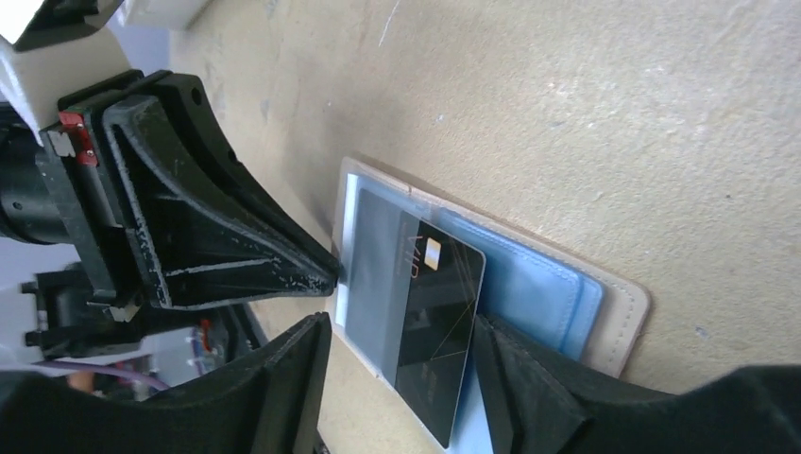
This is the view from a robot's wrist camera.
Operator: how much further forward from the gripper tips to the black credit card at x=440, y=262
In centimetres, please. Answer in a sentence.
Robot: The remaining forward travel before the fingers are even with the black credit card at x=440, y=262 is 2 centimetres.
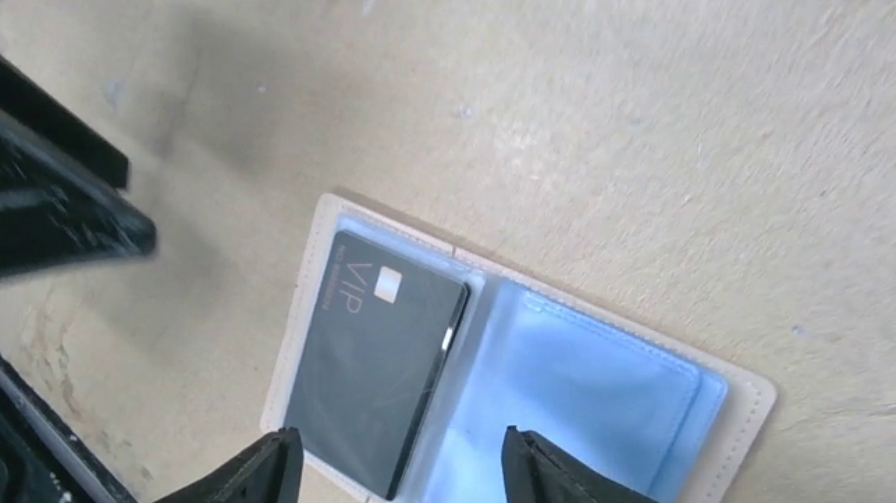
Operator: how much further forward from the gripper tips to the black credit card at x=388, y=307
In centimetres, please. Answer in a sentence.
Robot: The remaining forward travel before the fingers are even with the black credit card at x=388, y=307 is 6 centimetres.
